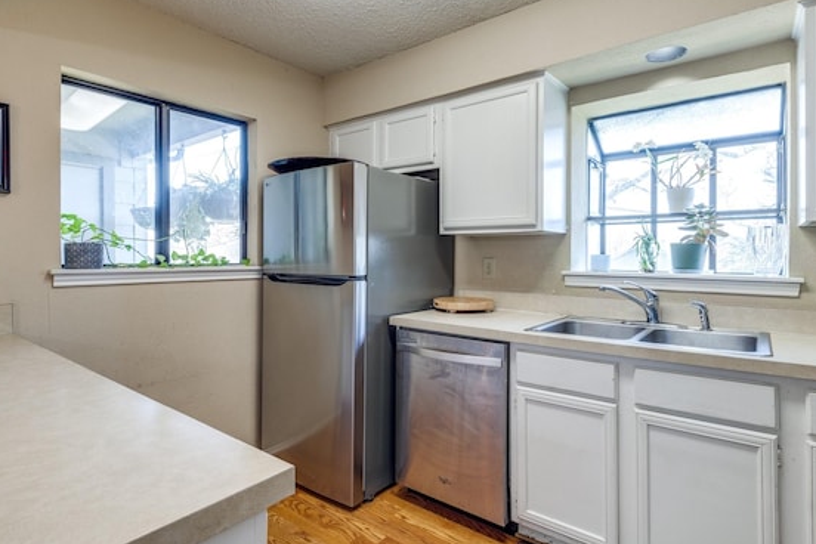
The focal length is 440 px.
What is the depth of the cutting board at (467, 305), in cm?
233.4
